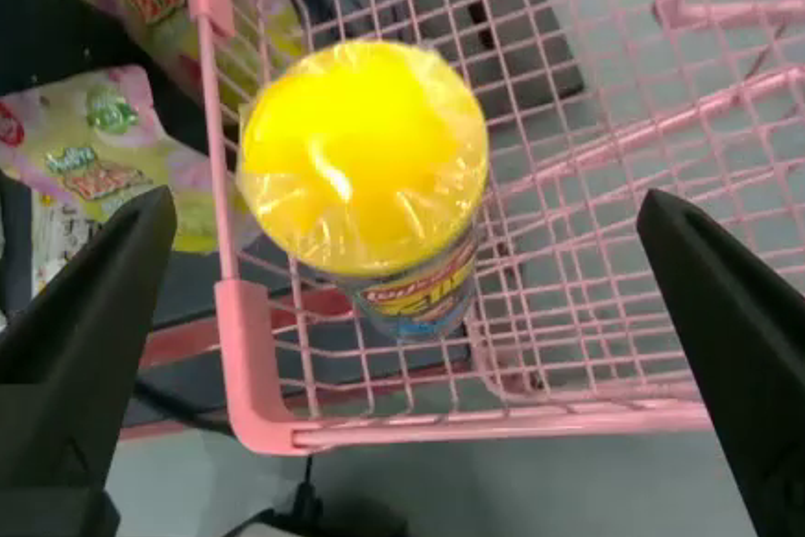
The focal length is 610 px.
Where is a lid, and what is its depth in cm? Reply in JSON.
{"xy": [364, 155], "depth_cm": 16.8}
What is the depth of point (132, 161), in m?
0.415
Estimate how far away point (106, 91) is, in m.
0.383
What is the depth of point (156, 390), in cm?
102.4
